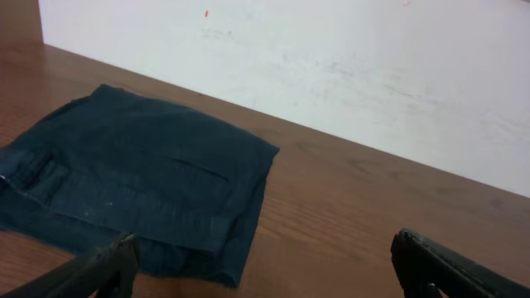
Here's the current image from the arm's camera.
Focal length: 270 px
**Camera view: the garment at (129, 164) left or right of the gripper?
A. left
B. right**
A

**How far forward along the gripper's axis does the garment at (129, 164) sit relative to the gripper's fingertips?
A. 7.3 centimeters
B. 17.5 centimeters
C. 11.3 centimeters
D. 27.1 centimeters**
B

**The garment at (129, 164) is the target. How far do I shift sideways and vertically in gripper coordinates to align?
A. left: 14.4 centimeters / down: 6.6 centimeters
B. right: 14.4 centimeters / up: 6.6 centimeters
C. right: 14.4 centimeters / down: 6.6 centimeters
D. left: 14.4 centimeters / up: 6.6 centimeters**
A

